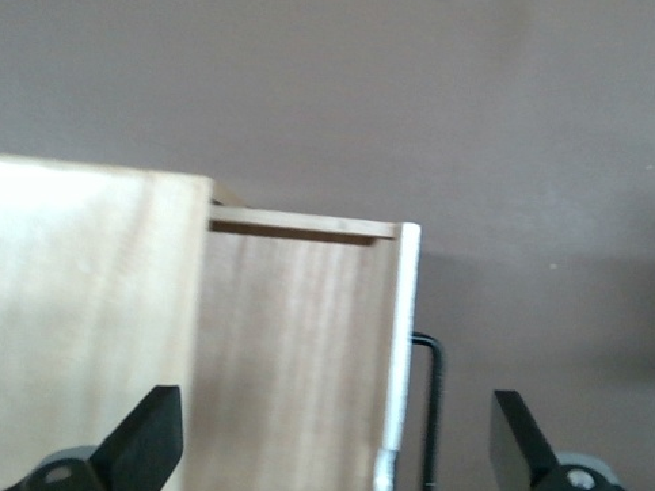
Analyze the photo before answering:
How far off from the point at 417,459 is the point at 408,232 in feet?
0.900

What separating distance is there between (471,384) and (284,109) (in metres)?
0.328

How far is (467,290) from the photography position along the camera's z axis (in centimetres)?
51.7

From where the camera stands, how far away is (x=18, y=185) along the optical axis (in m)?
0.296

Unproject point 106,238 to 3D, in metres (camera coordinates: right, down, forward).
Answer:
(-0.120, -0.004, 0.297)

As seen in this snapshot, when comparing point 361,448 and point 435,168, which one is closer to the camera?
point 361,448

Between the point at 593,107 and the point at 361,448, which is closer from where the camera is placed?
the point at 361,448

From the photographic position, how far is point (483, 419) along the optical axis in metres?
0.516

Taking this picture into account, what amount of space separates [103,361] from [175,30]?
0.345 metres

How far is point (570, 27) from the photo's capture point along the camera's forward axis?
0.526 meters

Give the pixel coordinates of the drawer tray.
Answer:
[292,379]

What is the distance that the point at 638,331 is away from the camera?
0.523 m

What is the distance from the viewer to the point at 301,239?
38.7 cm

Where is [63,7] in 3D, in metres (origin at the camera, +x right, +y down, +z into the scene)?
(-0.250, -0.226, 0.506)

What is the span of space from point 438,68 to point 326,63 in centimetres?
11.4

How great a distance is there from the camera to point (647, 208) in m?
0.525

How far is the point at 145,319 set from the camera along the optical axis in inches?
11.70

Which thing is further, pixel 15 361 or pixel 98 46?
pixel 98 46
